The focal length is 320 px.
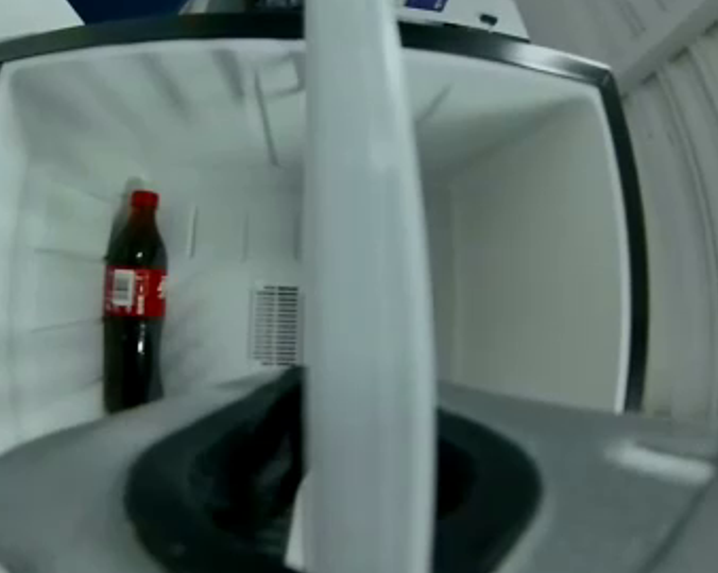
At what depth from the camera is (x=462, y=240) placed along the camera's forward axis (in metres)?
0.382

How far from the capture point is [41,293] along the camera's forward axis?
19.5 centimetres

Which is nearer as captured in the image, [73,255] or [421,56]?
[421,56]

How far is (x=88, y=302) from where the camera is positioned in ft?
0.832

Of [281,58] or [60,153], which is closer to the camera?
[281,58]

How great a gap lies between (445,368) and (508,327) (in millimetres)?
115

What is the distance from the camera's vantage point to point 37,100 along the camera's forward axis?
0.442 feet

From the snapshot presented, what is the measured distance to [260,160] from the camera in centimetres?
30.5

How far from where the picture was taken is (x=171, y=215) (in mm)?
320

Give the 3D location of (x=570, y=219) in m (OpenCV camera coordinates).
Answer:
(0.163, -0.044, 0.226)

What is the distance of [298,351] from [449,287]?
0.195 metres

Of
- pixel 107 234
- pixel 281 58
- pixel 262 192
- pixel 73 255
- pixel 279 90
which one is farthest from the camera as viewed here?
pixel 262 192

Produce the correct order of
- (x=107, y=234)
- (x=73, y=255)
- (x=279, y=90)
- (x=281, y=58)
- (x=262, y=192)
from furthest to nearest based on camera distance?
(x=262, y=192)
(x=107, y=234)
(x=73, y=255)
(x=279, y=90)
(x=281, y=58)

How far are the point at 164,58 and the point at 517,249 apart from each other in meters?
0.320

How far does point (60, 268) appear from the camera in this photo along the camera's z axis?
0.700 ft

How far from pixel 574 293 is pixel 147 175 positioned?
433mm

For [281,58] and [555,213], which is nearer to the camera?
[281,58]

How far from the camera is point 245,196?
34.4 centimetres

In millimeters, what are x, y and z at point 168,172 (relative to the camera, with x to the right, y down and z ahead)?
(-220, -125, 312)

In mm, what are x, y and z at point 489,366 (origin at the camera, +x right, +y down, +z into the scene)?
(136, 86, 339)

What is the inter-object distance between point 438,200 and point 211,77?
0.998 feet

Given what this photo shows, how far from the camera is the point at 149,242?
0.289 meters

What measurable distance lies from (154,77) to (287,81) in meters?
0.091
